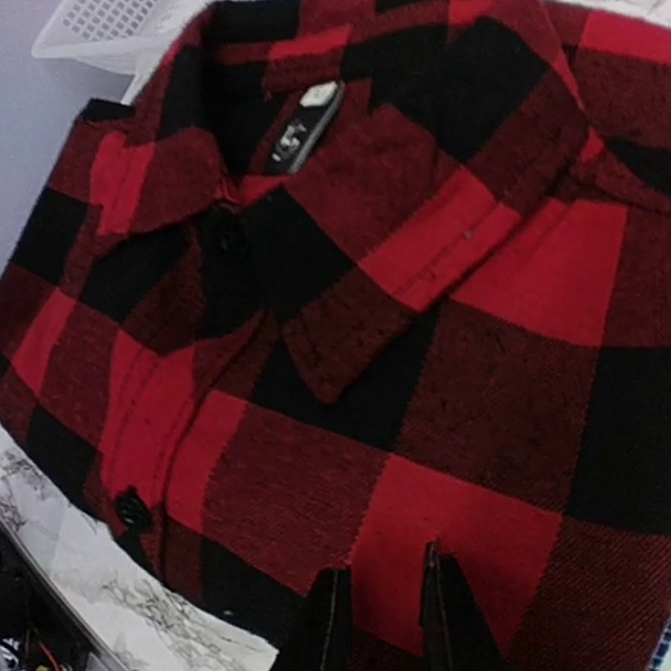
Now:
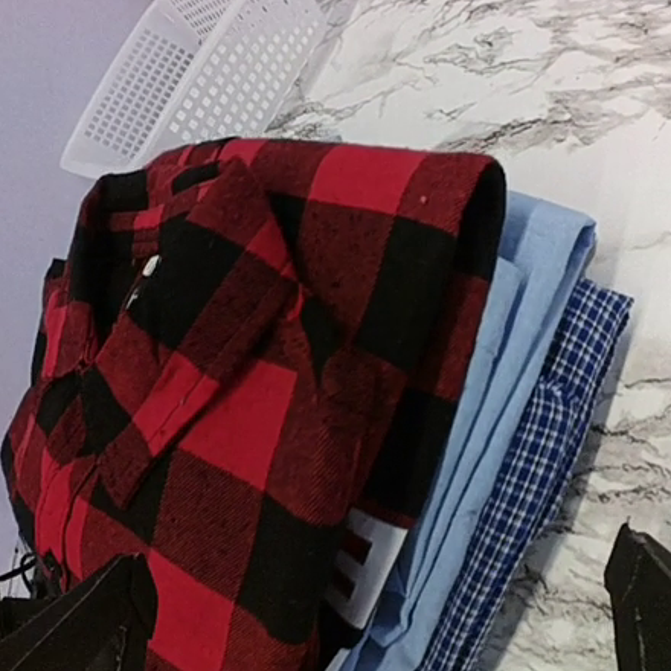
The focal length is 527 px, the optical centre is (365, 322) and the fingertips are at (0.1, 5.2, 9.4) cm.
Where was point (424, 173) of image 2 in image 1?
out of view
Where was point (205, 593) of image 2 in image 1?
[507, 509]
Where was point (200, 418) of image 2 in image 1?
[487, 260]
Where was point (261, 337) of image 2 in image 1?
[559, 170]
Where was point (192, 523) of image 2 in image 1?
[479, 407]
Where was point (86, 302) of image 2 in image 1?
[209, 132]
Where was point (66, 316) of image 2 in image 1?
[156, 154]
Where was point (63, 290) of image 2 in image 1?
[138, 128]
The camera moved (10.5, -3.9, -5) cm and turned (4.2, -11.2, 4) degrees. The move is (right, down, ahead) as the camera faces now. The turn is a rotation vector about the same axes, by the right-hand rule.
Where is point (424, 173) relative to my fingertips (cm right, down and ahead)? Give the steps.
In image 1: out of view, so can't triangulate
Depth ≈ 15.3 cm
Right of the camera ≈ 1.8 cm
Down from the camera ≈ -4.5 cm
From the fingertips = (right, down, depth) - fingertips = (1.8, -4.5, 15.3) - (0.1, 5.2, 9.4) = (1.7, -9.7, 5.9) cm
Would closing now pinch that exact spot? no
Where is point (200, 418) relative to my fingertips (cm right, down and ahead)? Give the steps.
In image 1: (487, 260)
Lens distortion: small
Without the rotation = (487, 260) rotated by (-4.2, 11.2, -4) degrees = (597, 284)
Parallax in x = 597 - 200 = 397 px
Pixels from centre = 597 - 365 = 232 px
Depth = (focal length * move right - pixels from centre * move ahead) / parallax = (527 * 10.5 - 232 * (-5)) / 397 = (5533.5 - (-1160)) / 397 = 6693.5 / 397 = 16.9 cm
Right of the camera ≈ -5.5 cm
Down from the camera ≈ 3.2 cm
From the fingertips = (right, down, depth) - fingertips = (-5.5, 3.2, 16.9) - (0.1, 5.2, 9.4) = (-5.6, -2.0, 7.5) cm
Would closing now pinch that exact spot? no
